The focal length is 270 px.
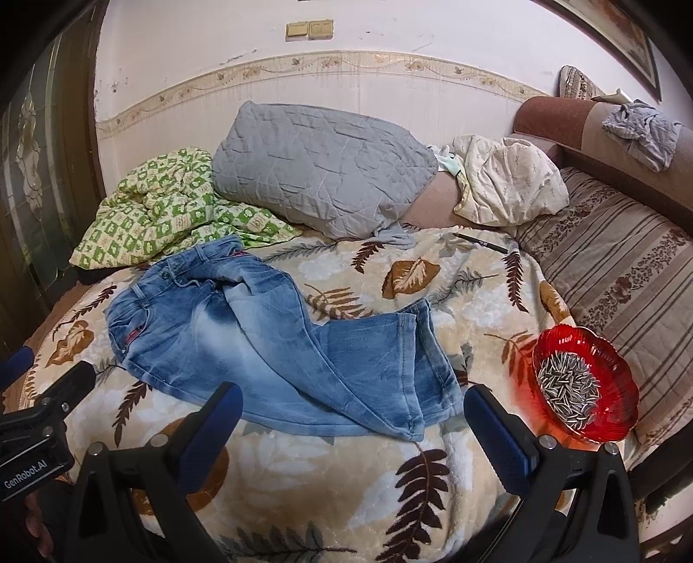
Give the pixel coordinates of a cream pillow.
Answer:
(511, 182)

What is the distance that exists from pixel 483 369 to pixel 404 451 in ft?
0.532

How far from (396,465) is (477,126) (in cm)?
109.0

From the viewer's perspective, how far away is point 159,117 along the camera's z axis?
67.4 cm

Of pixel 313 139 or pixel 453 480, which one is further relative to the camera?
pixel 313 139

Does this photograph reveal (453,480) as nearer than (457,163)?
Yes

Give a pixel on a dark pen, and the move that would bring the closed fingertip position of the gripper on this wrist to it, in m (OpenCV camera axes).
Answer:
(481, 243), offset (0.333, -0.194, 0.483)

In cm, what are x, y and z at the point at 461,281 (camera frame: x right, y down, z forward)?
(19.3, -4.0, 43.8)

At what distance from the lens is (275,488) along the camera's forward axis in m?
0.200

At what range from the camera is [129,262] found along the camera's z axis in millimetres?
496

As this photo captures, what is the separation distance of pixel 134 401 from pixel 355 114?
0.779 metres

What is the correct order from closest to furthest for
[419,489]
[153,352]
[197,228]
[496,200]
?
[419,489]
[153,352]
[197,228]
[496,200]

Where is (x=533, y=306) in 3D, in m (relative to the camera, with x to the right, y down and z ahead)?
(0.343, 0.004, 0.416)

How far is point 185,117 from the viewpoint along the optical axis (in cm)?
70.1

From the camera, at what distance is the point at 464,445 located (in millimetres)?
221

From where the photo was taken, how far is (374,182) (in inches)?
22.02

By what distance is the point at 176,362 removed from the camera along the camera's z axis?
0.992 feet

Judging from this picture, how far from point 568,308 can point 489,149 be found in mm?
524

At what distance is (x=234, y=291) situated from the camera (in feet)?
1.233
